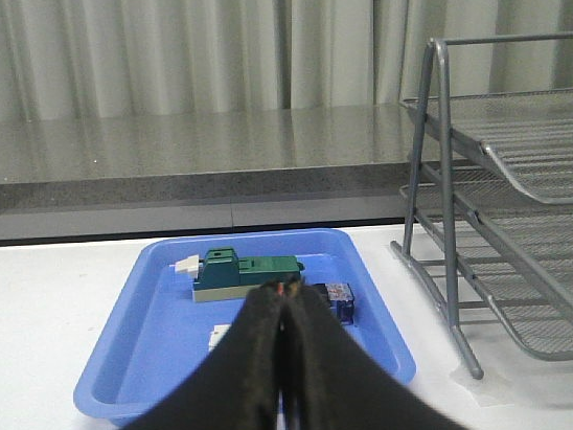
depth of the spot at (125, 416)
36.5 cm
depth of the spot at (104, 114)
125.8 cm
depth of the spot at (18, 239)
76.4 cm
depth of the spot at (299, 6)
118.1 cm
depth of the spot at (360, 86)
125.7 cm
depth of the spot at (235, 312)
54.3 cm
